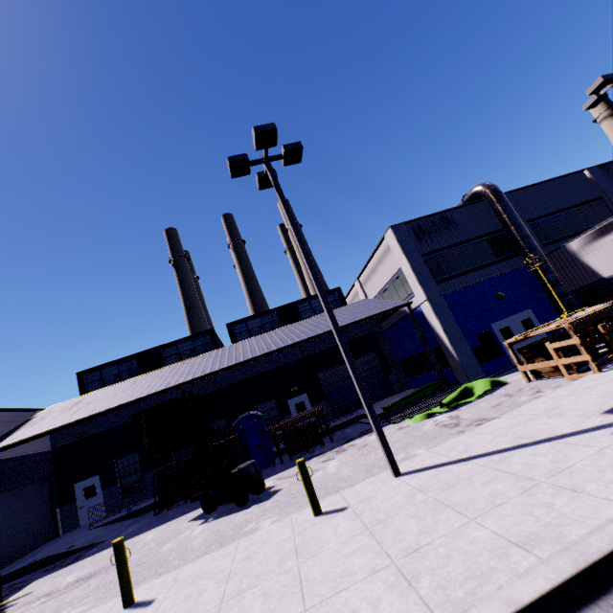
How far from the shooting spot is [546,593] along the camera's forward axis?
2.88 meters

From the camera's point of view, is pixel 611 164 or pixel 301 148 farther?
pixel 611 164

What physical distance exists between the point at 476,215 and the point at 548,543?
66.9 ft

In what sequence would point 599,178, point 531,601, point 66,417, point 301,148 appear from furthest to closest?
point 599,178 → point 66,417 → point 301,148 → point 531,601

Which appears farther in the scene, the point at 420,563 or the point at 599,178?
the point at 599,178

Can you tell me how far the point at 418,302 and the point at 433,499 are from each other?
14.6 m

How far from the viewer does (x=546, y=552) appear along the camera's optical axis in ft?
11.0

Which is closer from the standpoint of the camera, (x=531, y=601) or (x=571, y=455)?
(x=531, y=601)

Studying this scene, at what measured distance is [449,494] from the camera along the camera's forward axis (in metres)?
5.43

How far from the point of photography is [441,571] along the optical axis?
3.68 metres

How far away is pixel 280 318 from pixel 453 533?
23409mm

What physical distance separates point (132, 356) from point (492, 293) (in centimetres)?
2658

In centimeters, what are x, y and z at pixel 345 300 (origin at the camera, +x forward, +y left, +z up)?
(2833, -359, 58)

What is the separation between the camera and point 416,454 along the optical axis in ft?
28.9

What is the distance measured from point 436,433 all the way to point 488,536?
21.6 ft

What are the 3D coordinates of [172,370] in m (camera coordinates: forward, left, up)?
(20.20, 8.81, -4.20)

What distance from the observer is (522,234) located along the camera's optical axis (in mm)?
18344

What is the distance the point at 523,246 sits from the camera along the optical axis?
18328 millimetres

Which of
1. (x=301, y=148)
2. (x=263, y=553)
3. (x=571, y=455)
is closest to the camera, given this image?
(x=571, y=455)

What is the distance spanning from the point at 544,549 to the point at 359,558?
8.02 ft

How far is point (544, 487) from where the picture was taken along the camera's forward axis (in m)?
4.55

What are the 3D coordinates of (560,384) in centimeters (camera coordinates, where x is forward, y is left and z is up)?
(1006, -835, -256)

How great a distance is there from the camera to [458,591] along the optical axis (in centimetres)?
329
